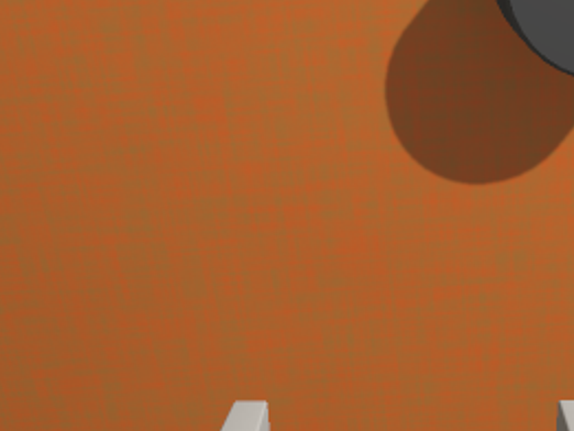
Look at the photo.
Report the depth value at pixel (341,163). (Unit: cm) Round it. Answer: From the viewpoint of this photo, pixel (341,163) is 16 cm away.
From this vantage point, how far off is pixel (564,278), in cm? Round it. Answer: In this image, the depth of pixel (564,278) is roughly 17 cm.
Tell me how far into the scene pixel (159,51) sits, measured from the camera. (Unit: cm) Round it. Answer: Measured from the camera, pixel (159,51) is 16 cm away.
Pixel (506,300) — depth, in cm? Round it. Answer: In this image, the depth of pixel (506,300) is roughly 17 cm.
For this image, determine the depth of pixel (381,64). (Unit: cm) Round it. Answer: Seen from the camera, pixel (381,64) lies at a depth of 16 cm.
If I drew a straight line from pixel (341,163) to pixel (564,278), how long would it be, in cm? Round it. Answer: The direct distance between pixel (341,163) and pixel (564,278) works out to 5 cm.
